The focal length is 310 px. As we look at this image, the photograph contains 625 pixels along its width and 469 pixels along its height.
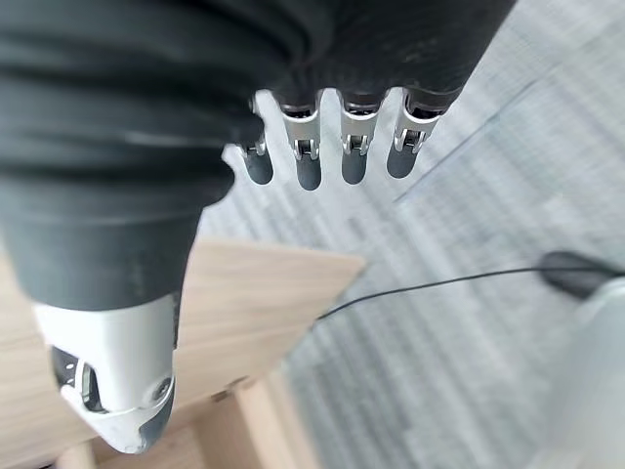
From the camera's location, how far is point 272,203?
87.4 centimetres

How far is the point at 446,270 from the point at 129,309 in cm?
63.7

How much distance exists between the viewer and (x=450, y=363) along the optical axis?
0.598m

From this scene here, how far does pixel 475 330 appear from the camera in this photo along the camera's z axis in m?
0.579

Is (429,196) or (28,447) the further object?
(429,196)

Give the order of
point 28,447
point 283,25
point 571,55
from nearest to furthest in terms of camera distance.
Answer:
point 283,25, point 28,447, point 571,55

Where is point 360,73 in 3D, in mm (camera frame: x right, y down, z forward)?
(15, -40, 70)

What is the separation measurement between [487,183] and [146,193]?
660 mm

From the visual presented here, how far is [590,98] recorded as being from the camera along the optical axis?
49.5 centimetres

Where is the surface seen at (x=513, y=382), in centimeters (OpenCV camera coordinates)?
(38.3, 23.6, 54.1)

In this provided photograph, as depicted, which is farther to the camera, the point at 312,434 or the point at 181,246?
the point at 312,434

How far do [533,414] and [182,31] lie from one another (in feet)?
2.338

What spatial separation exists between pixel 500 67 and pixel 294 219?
0.531 meters

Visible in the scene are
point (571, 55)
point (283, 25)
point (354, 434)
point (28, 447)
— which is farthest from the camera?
point (354, 434)

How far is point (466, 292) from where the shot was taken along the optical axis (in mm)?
590

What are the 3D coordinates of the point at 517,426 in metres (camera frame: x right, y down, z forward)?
(0.387, 0.310, 0.534)

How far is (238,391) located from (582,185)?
847 mm

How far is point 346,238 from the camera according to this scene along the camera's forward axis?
738mm

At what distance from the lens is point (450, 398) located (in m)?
0.595

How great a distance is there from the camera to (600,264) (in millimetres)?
482

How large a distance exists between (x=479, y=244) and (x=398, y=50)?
2.009 ft

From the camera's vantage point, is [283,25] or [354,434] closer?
[283,25]

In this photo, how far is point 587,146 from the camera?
496 millimetres
